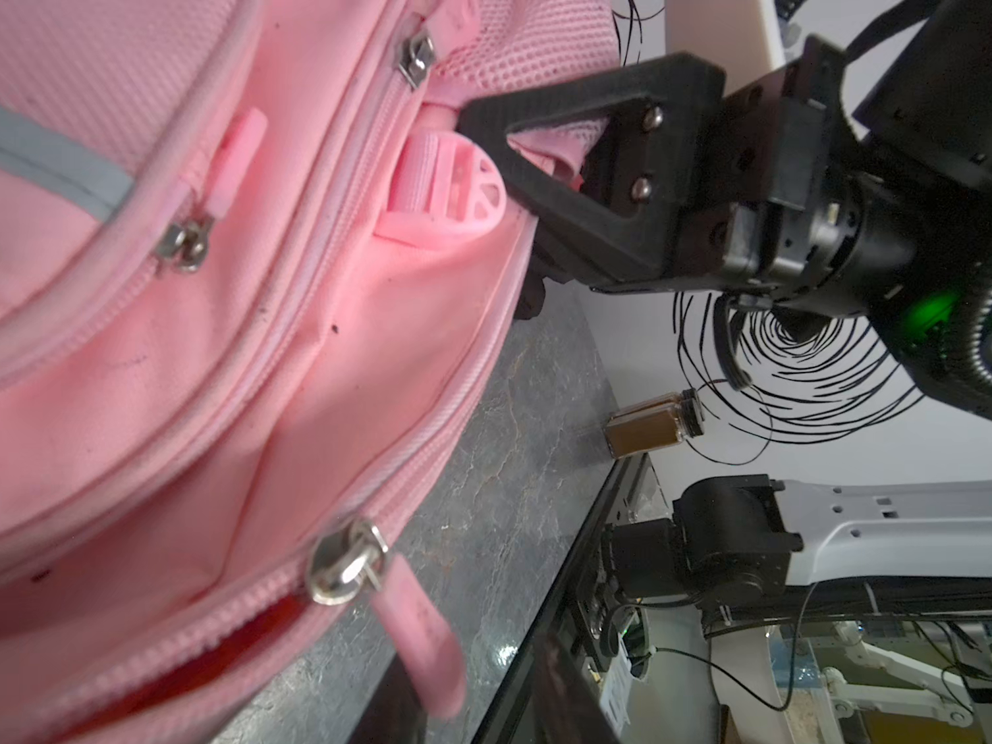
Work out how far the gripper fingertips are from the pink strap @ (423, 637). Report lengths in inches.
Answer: It's 1.0 inches.
